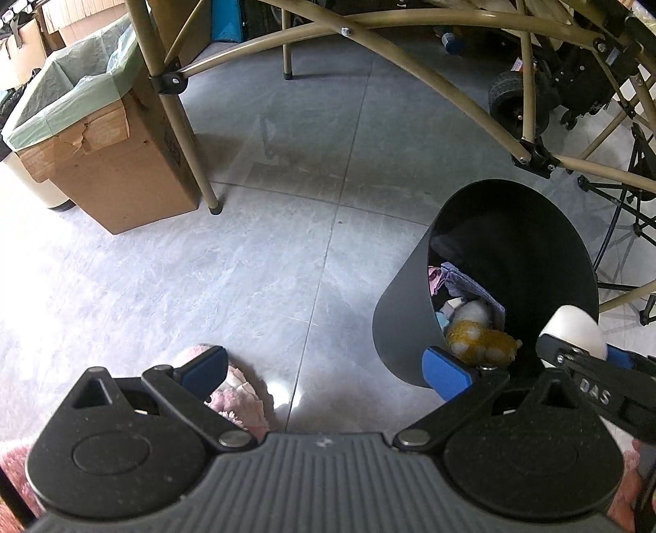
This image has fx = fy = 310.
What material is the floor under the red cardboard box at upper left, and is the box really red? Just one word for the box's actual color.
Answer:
Brown
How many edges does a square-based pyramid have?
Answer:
Eight edges
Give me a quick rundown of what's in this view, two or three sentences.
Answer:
We're looking down at a grey tiled floor, with a dark round bin holding a few soft items and a cardboard box with a pale green liner at upper left. Tan tubular legs with black joints cross the top of the frame. Black gripper hardware with blue pads fills the bottom edge.
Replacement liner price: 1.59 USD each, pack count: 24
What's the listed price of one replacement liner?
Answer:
Each replacement liner costs 1.59 USD.
Which lies at the greater depth: the black bin at [414, 324] or the point at [576, 324]? Answer in a sentence.
Answer:
From the camera's viewpoint, the farther of the black bin at [414, 324] and the point at [576, 324] is the black bin.
